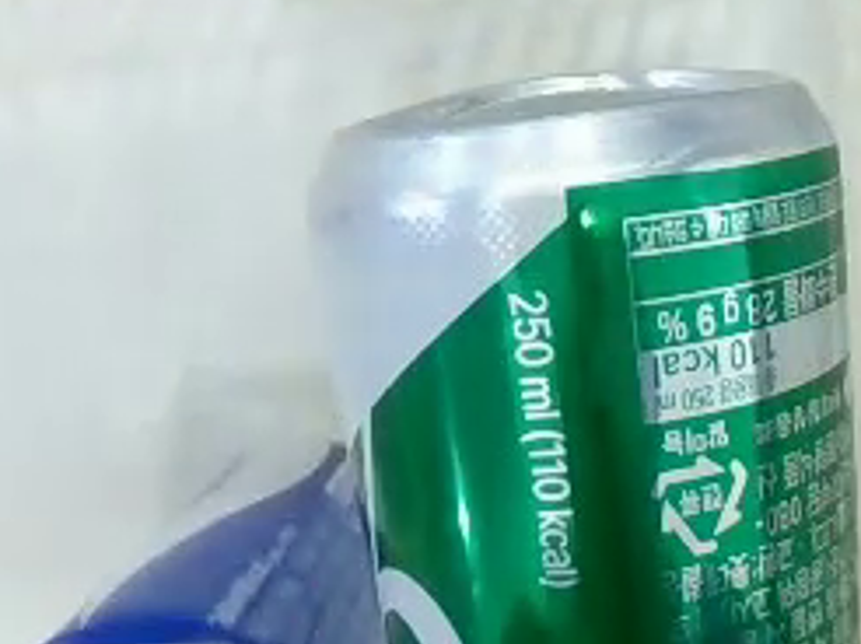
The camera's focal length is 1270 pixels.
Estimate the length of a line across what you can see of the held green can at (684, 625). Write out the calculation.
True size ≈ 4.7 cm
Opposite edges: (387, 641), (859, 617)
Size in the image = √((859 - 387)² + (641 - 617)²) = 473 px
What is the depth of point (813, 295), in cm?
11.3
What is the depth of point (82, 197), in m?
0.273
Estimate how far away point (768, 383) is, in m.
0.110
